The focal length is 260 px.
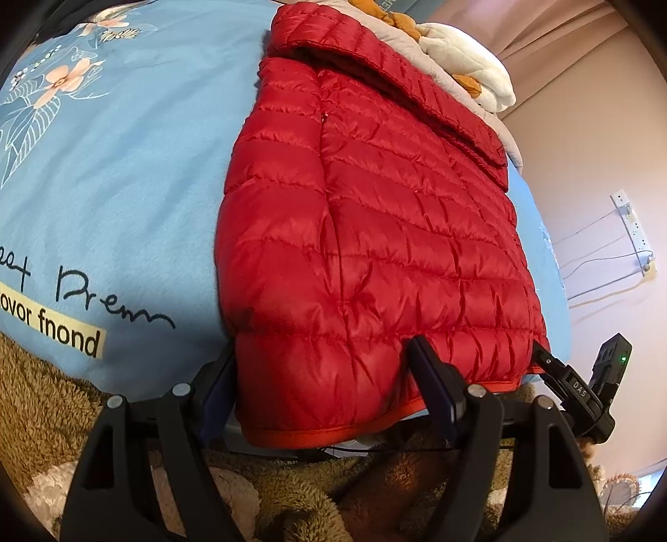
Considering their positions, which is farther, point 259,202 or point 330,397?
point 259,202

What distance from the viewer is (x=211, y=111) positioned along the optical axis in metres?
0.132

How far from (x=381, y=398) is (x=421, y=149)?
0.204 m

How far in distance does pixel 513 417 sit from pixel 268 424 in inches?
3.34

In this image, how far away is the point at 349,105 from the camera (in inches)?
7.00

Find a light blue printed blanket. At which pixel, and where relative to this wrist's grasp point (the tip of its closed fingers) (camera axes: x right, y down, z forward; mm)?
[125, 188], offset (-102, -77, -41)

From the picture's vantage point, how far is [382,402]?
93 millimetres

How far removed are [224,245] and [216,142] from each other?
0.076 metres

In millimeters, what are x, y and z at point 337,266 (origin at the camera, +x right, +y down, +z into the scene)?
(1, -3, 104)

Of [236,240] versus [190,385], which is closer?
[190,385]

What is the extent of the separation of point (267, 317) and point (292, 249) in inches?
1.12

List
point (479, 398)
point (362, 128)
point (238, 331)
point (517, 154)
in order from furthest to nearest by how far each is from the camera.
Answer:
point (517, 154) → point (362, 128) → point (238, 331) → point (479, 398)

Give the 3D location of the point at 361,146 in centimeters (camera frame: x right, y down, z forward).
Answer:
(1.9, -8.8, 16.1)

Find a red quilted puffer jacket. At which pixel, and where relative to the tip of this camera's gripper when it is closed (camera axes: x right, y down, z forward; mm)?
[375, 234], offset (20, -54, -10)

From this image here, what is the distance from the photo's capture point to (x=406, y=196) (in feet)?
0.519

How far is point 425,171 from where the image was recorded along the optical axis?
18.5 centimetres

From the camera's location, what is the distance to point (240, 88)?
0.508 ft

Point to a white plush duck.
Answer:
(471,58)

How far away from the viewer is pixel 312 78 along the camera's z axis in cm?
17.7

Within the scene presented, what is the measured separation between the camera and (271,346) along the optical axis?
3.21 inches
